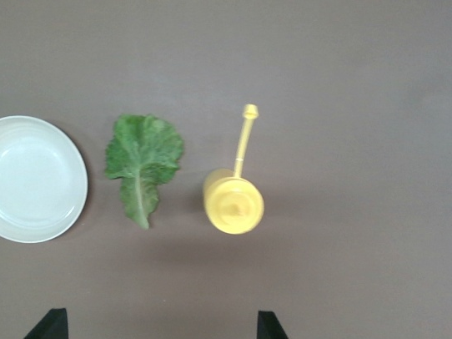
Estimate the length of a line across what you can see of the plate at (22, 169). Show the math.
True size ~ 19.8 cm
Edges: (24, 116), (24, 242)
Size in the image = 242 - 116 = 126 px
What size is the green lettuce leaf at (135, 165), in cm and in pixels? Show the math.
True size ~ 13.6 cm
Edges: (120, 196), (160, 119)
Size in the image = sqrt((160 - 120)**2 + (196 - 119)**2) = 87 px
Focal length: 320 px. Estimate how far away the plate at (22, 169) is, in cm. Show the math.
Distance from the camera = focal length * true size / size in the image = 320 * 19.8 / 126 = 50.3 cm
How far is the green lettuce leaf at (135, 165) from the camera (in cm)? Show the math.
Distance from the camera = focal length * true size / size in the image = 320 * 13.6 / 87 = 50.0 cm
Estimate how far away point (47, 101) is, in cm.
50.1
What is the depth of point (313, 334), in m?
0.558
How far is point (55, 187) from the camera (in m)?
0.518
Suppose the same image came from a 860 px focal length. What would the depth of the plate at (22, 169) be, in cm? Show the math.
Distance from the camera = focal length * true size / size in the image = 860 * 19.8 / 126 = 135.1 cm
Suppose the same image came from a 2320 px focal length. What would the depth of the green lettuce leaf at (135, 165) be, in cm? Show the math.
Distance from the camera = focal length * true size / size in the image = 2320 * 13.6 / 87 = 362.7 cm
